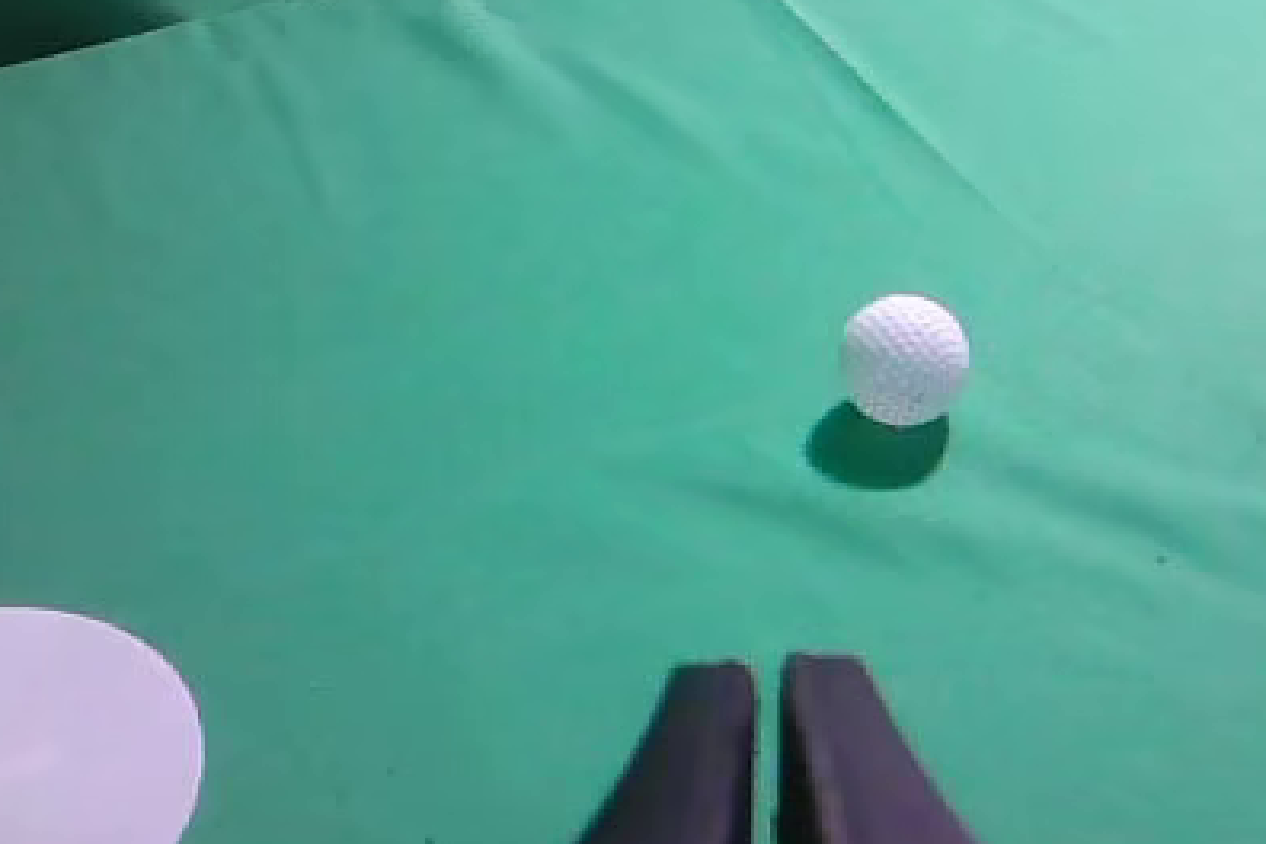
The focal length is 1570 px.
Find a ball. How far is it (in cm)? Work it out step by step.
Location: (906, 340)
Edges: (904, 295), (904, 426)
Size in the image = 426 − 295 = 131 px
Actual size ≈ 3.9 cm
Depth = focal length × actual size ÷ size in the image = 1570 × 3.9 ÷ 131 = 46.7 cm
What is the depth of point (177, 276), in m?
0.57
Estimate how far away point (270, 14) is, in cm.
72.1
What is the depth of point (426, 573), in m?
0.45
